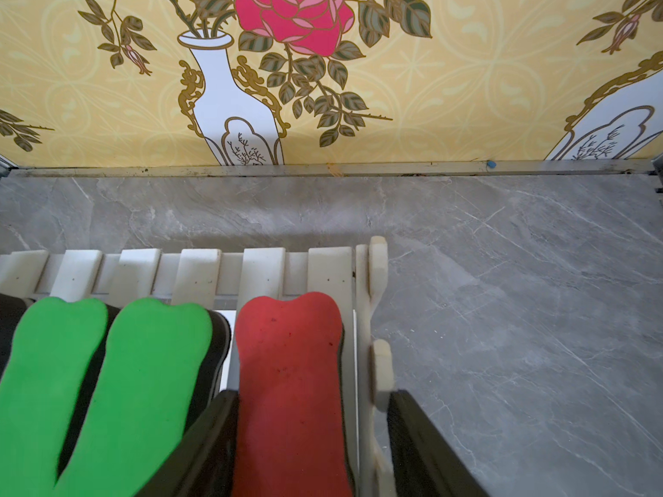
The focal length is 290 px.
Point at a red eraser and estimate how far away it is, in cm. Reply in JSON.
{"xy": [288, 384], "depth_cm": 8.9}
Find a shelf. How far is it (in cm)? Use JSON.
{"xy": [195, 271], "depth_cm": 13.7}
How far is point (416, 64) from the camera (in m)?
0.354
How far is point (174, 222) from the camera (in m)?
0.485
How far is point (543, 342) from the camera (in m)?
0.359
